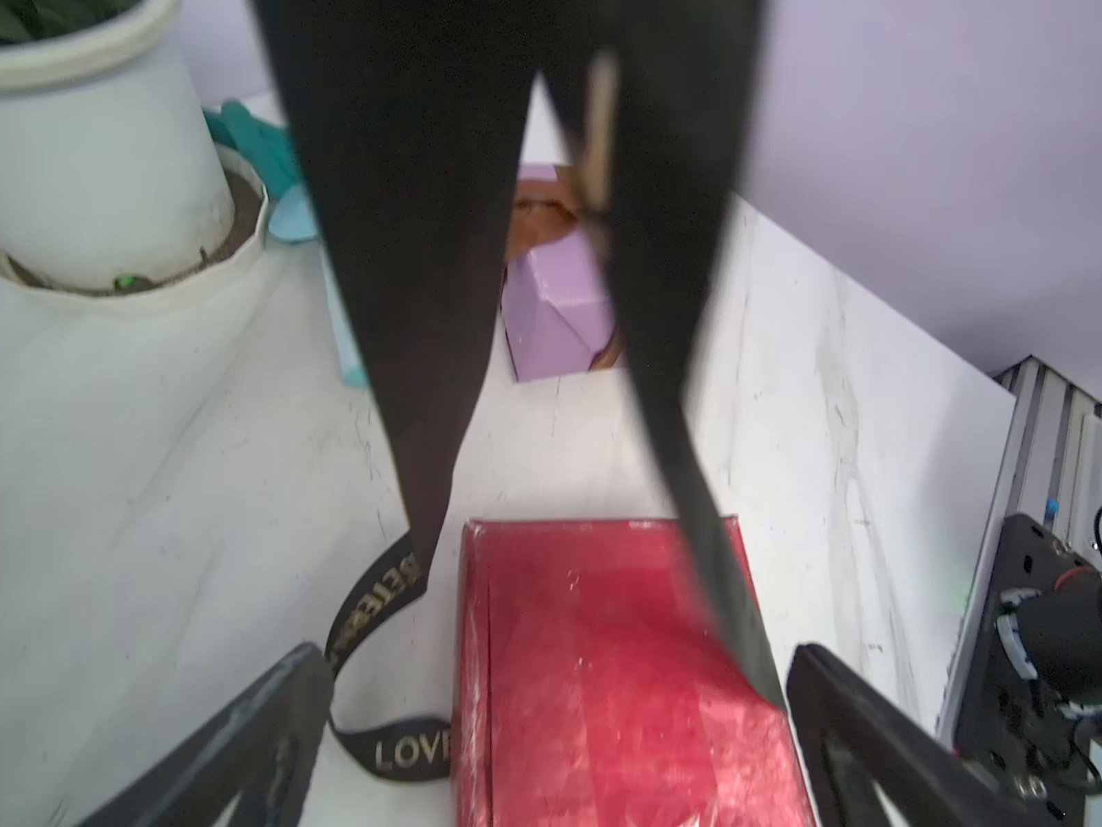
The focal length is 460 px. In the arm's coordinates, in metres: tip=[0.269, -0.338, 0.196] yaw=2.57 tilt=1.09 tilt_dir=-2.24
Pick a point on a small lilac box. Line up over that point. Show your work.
Small lilac box: pixel (556, 300)
Going straight down, the gripper lands at: (516, 708)
Gap right in the picture: about 0.011 m
Gap up in the picture: about 0.199 m
Picture right, in the arm's axes = (cos(yaw), sin(yaw)) = (cos(2.57), sin(2.57)) = (-0.841, 0.541)
Picture up, in the arm's axes = (-sin(yaw), cos(yaw)) = (-0.541, -0.841)
Move = gap right * picture right + gap up * picture up = 0.011 * (-0.841, 0.541) + 0.199 * (-0.541, -0.841) = (-0.117, -0.161) m
Goal = tip + move = (0.269, -0.338) + (-0.117, -0.161) = (0.152, -0.499) m
Length of the move = sqrt((-0.117)^2 + (-0.161)^2) = 0.199 m
Lined up to begin with (within 0.02 m)? 0.199 >= 0.02, so no
